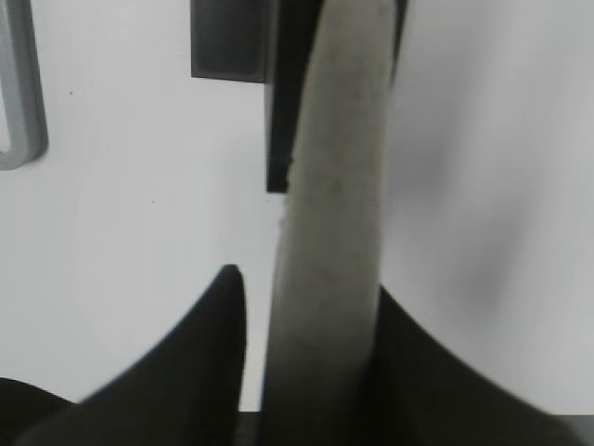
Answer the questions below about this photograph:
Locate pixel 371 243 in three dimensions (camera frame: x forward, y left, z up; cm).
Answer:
(6.7, -1.1, -0.6)

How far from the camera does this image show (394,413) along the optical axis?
2.57 inches

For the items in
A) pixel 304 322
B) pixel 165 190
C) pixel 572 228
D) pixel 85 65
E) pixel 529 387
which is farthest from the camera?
pixel 529 387

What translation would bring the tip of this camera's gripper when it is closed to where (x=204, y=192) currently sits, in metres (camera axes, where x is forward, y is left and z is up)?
(0.087, 0.042, 0.031)

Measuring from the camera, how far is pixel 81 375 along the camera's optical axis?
0.25m

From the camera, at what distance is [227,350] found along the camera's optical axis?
0.298 feet

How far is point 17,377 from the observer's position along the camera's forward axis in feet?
0.82

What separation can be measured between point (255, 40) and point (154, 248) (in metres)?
0.11

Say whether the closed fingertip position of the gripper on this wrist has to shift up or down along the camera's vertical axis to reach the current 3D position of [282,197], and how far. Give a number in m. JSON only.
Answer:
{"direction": "up", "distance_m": 0.029}

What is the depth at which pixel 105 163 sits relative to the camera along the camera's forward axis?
199 mm

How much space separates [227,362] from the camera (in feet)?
0.30

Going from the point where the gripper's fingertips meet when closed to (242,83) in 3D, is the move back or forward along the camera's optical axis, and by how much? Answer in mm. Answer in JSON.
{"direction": "forward", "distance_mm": 67}

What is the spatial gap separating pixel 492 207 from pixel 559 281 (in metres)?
0.06

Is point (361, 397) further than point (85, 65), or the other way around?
point (85, 65)

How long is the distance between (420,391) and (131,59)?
0.17m

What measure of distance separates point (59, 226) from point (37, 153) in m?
0.04

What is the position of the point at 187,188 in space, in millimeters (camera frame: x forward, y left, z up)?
(207, 51, 8)

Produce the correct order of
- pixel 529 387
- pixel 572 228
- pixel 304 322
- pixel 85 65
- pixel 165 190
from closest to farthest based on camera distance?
pixel 304 322, pixel 85 65, pixel 165 190, pixel 572 228, pixel 529 387

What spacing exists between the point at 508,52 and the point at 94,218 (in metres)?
0.19

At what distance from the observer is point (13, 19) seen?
16.7cm

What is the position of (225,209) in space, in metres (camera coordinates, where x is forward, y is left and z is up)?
(0.213, 0.034, -0.002)

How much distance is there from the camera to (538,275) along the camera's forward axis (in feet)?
0.79

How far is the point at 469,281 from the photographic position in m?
0.24

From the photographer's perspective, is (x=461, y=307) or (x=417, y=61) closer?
(x=417, y=61)

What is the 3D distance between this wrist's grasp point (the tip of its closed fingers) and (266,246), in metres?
0.10

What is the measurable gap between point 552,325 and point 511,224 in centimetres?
7.6

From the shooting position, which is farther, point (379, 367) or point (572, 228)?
point (572, 228)
